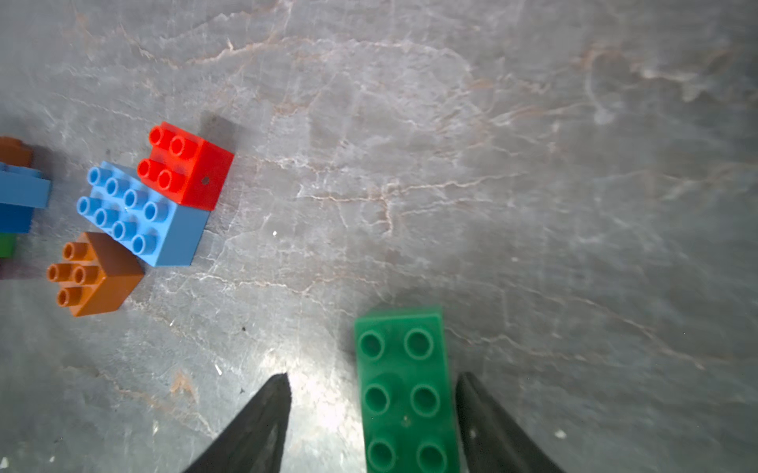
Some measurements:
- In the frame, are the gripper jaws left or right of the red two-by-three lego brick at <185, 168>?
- Right.
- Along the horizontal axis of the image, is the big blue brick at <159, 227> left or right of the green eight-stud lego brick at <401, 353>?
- Left.
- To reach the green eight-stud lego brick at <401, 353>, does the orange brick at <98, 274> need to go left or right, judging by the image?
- Right.
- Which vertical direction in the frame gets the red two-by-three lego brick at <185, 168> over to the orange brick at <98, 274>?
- Down.
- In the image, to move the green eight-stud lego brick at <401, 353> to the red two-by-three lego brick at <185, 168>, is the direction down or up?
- Up.
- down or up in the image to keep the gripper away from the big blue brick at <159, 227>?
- Down.
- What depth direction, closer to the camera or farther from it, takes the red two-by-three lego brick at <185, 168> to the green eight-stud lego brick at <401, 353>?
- Closer.
